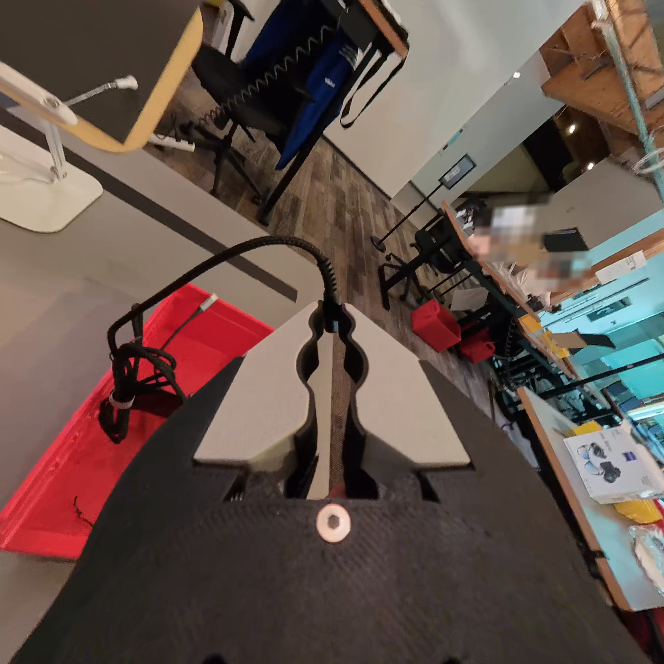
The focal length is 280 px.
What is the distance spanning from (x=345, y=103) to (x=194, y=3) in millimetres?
1892

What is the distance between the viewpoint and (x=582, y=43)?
4442mm

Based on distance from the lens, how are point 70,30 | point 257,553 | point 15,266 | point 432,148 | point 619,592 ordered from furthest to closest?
point 432,148 → point 619,592 → point 15,266 → point 70,30 → point 257,553

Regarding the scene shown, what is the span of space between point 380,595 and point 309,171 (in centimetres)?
357.8

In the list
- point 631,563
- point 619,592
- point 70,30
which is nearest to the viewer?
point 70,30

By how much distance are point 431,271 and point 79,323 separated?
4.434m

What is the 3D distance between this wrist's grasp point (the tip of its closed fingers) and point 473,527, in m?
0.117

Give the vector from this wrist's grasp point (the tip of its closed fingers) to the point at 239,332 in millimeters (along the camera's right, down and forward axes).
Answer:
(-149, 16, 295)

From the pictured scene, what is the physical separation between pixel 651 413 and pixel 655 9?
5097 mm

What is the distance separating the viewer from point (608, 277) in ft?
11.249

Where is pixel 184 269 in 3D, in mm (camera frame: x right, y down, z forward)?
(-274, -116, 519)

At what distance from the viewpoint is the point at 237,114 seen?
141.3 cm

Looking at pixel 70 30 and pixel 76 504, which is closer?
pixel 76 504

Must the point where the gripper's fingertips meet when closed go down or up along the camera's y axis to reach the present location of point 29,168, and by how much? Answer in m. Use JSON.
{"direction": "up", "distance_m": 0.231}

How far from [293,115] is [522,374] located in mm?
4147

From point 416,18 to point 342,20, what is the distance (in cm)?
309.8

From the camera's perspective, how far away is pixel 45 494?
10.67 inches

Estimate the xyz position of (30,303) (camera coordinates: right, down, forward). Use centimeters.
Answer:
(-37.5, -3.6, 34.6)

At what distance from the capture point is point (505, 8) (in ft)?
10.219

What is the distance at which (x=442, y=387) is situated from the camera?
83 mm

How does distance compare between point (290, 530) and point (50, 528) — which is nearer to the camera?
point (290, 530)

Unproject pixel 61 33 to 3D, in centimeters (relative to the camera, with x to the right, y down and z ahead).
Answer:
(-29.5, -32.6, 30.4)

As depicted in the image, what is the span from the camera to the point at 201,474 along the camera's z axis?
0.200 feet

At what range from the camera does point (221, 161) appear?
68.82 inches

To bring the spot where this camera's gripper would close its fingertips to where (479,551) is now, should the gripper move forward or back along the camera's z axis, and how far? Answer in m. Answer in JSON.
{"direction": "back", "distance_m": 0.106}

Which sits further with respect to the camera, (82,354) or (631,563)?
(631,563)

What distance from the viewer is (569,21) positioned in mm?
4308
